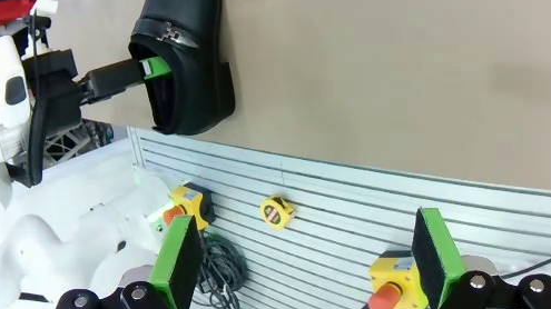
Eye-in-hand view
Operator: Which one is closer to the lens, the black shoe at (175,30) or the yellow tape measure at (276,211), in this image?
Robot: The black shoe.
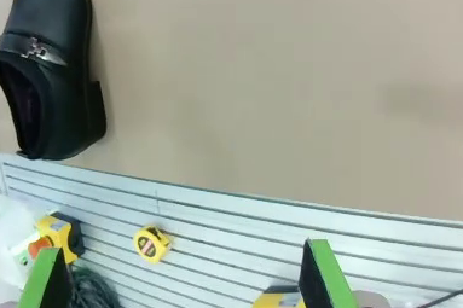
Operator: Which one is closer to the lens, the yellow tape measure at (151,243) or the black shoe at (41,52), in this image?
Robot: The black shoe.
